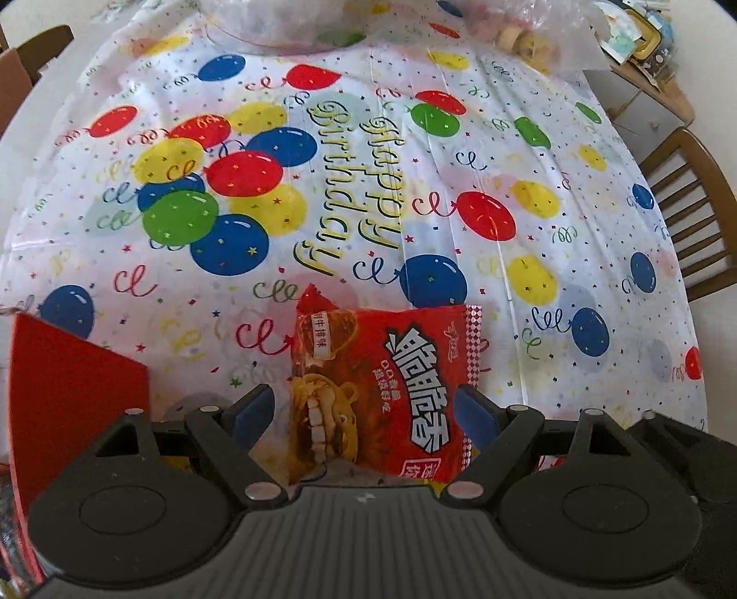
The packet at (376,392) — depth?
Roughly 156 millimeters
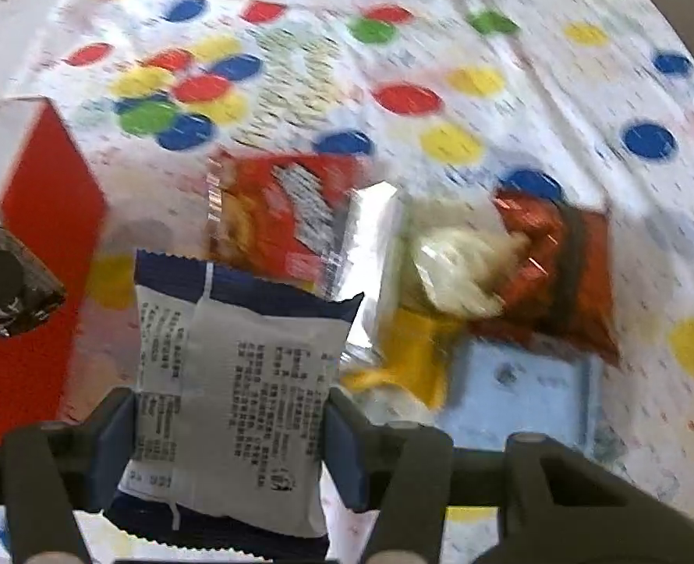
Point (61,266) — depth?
Roughly 324 millimeters
